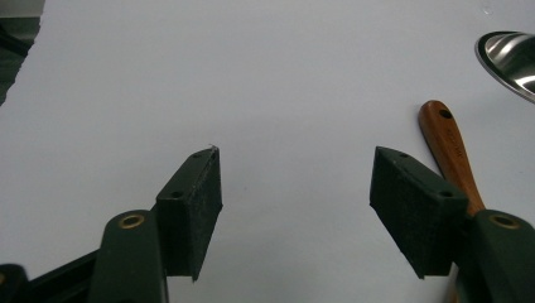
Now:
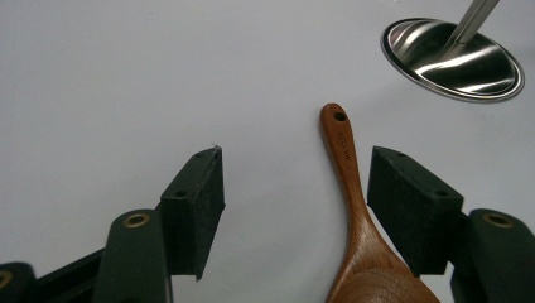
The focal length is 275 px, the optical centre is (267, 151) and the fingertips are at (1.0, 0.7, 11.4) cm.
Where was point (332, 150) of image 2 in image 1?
[440, 146]
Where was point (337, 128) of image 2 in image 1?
[444, 124]
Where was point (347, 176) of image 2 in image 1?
[461, 172]
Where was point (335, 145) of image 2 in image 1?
[444, 141]
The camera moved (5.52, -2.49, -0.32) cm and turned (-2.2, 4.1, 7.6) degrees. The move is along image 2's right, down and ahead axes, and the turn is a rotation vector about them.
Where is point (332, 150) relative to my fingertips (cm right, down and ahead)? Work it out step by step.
Match in image 1: (440, 146)
Lens distortion: small
With the camera's turn undone = (440, 146) rotated by (2.2, -4.1, -7.6) degrees = (411, 115)
Disparity in x = 411 - 332 = 79 px
Pixels from centre = 411 - 267 = 144 px
Depth = (focal length * move right - pixels from centre * move ahead) / disparity = (275 * 5.52 - 144 * (-0.32)) / 79 = (1518 - (-46.08)) / 79 = 1564.08 / 79 = 19.8 cm
Right of the camera = (x - centre x) * depth / focal length = (332 - 267) * 19.8 / 275 = 4.7 cm
Down from the camera = (y - centre y) * depth / focal length = (150 - 151) * 19.8 / 275 = -0.1 cm
Offset = (right, down, depth) - fingertips = (4.7, -0.1, 19.8) - (1.0, 0.7, 11.4) = (3.7, -0.8, 8.4) cm
Would the fingertips close on that exact spot? no
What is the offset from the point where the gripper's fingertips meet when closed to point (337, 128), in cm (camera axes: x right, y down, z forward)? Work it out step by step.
Match in image 1: (444, 124)
Lens distortion: small
With the camera's turn undone = (444, 124) rotated by (2.2, -4.1, -7.6) degrees = (413, 94)
Disparity in x = 413 - 337 = 76 px
Pixels from centre = 413 - 267 = 146 px
Depth = (focal length * move right - pixels from centre * move ahead) / disparity = (275 * 5.52 - 146 * (-0.32)) / 76 = (1518 - (-46.72)) / 76 = 1564.72 / 76 = 20.6 cm
Right of the camera = (x - centre x) * depth / focal length = (337 - 267) * 20.6 / 275 = 5.2 cm
Down from the camera = (y - centre y) * depth / focal length = (128 - 151) * 20.6 / 275 = -1.7 cm
Offset = (right, down, depth) - fingertips = (5.2, -1.7, 20.6) - (1.0, 0.7, 11.4) = (4.2, -2.4, 9.2) cm
Would the fingertips close on that exact spot? no
